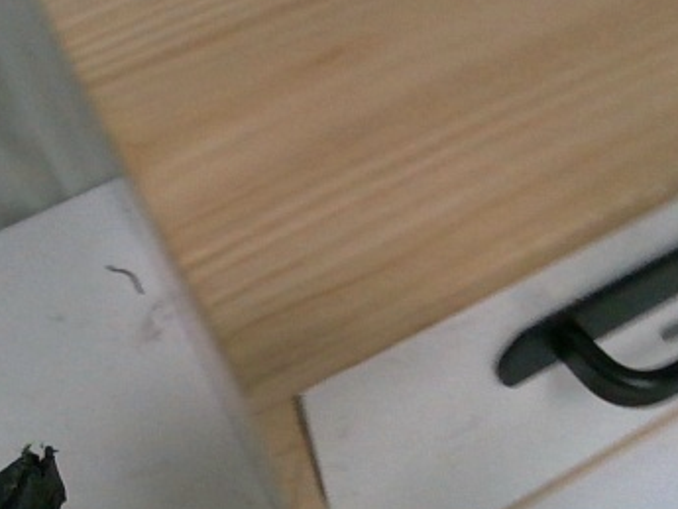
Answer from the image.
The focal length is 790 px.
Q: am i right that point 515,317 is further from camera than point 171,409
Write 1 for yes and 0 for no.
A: 0
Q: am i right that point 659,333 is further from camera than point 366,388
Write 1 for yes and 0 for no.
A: 1
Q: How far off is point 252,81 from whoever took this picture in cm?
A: About 25.9 centimeters
